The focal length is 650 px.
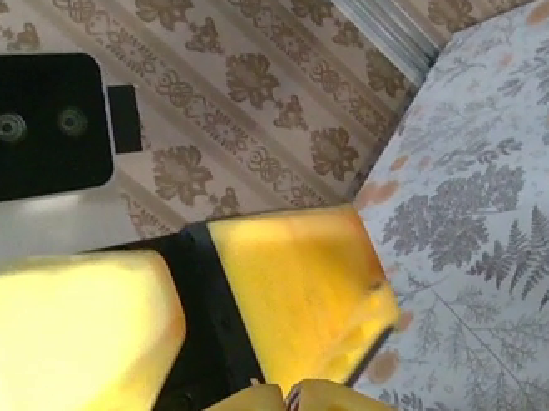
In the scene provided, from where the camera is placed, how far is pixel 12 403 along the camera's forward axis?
0.108 m

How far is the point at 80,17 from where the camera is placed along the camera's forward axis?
26.42 inches

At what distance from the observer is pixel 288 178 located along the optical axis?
77.2 centimetres

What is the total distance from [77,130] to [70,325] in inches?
3.59

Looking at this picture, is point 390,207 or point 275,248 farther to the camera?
point 390,207

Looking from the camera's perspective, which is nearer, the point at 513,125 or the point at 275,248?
the point at 275,248

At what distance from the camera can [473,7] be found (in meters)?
0.748

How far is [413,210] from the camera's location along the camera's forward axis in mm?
600

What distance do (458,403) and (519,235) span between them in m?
0.130

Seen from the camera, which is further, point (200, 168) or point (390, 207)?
point (200, 168)

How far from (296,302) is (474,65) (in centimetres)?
59.9

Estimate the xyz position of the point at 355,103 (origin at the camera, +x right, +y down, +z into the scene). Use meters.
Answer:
(0.102, -0.129, 0.819)

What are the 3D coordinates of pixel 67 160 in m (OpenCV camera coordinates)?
(-0.058, -0.013, 0.184)

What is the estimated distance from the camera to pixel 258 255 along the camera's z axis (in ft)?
0.500

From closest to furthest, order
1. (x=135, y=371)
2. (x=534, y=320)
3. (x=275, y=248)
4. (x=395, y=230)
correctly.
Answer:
1. (x=135, y=371)
2. (x=275, y=248)
3. (x=534, y=320)
4. (x=395, y=230)

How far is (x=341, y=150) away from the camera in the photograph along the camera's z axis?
0.806 m

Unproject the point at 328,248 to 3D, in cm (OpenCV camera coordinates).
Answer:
(1.2, 1.0, 14.8)

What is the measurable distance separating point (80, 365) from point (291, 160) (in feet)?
2.207

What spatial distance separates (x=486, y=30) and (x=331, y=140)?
0.220 metres

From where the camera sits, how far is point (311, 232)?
0.494 ft

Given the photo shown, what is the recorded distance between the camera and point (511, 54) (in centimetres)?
64.2

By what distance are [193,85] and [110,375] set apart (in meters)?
0.640

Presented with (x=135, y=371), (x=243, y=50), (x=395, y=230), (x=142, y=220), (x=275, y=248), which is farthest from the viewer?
(x=243, y=50)
